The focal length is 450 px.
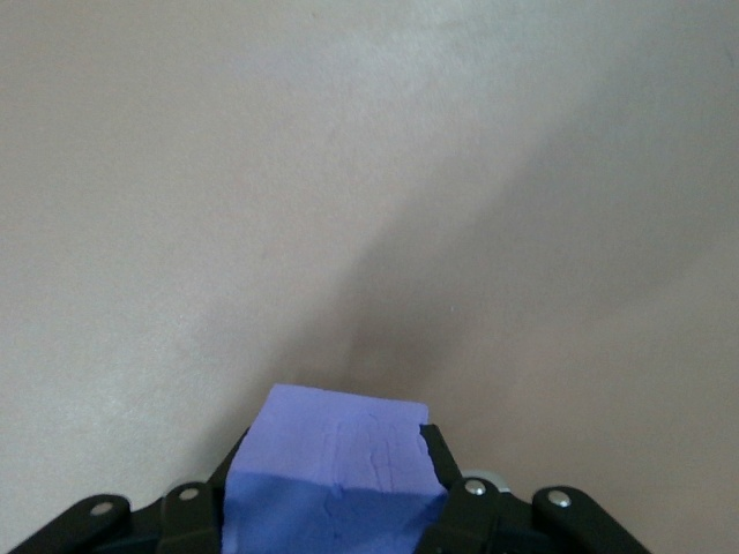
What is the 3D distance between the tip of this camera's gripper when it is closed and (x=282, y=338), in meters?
0.079

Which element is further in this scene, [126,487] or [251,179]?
[126,487]

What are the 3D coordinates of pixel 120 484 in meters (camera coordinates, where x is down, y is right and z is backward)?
(0.111, -0.136, -0.240)

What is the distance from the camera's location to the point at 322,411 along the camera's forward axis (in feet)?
0.513

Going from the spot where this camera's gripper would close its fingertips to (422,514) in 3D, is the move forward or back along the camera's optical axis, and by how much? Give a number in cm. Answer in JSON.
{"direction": "back", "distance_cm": 4.4}

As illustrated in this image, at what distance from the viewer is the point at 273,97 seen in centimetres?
21.0

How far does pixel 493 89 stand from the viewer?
0.210 metres

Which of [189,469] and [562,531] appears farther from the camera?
[189,469]

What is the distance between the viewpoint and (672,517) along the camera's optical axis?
0.801 feet

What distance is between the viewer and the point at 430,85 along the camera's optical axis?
210mm

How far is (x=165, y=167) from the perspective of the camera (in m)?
0.215

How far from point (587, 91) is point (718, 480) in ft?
0.718

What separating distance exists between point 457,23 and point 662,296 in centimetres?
16.8

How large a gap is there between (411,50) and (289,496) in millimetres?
191

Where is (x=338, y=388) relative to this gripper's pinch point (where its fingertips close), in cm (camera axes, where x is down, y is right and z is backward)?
(-0.3, -0.6, -6.9)

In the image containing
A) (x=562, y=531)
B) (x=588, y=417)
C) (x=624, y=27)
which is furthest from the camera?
(x=588, y=417)

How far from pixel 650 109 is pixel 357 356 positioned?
0.611 ft

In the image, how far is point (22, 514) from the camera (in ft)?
0.797

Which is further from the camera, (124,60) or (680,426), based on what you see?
(680,426)

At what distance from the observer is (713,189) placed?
8.55 inches

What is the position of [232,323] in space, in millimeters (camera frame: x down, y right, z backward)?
(23, -71, -227)

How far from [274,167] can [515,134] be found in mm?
117

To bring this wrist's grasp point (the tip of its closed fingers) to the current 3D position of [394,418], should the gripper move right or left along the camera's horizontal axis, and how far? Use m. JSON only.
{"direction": "right", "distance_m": 0.019}

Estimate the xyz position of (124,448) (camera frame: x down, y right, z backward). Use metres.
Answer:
(0.091, -0.133, -0.237)

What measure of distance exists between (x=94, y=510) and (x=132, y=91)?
0.608 ft

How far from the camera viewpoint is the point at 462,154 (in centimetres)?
21.4

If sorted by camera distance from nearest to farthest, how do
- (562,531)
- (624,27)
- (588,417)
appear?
(562,531) < (624,27) < (588,417)
